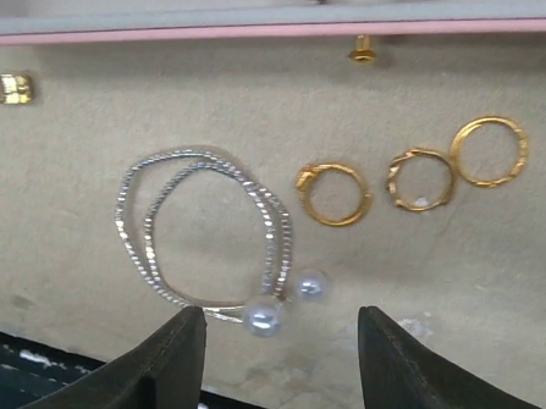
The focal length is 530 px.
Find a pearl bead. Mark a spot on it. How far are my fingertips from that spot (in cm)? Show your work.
Where the fingertips would meet: at (280, 318), depth ≈ 15.0 cm
Pearl bead: at (263, 309), depth ≈ 18.2 cm
Forward = object depth − fingertip depth = 18.2 − 15.0 = 3.2 cm
Right of the fingertips ≈ -0.6 cm
Down from the fingertips ≈ 0.0 cm
Straight-line distance = √(forward² + right² + down²) = √(3.2² + (-0.6)² + 0.0²) = 3.3 cm
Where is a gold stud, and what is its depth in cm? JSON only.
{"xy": [7, 87], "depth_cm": 17.6}
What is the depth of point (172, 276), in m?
0.198
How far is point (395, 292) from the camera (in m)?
0.183
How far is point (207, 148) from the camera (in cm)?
17.6
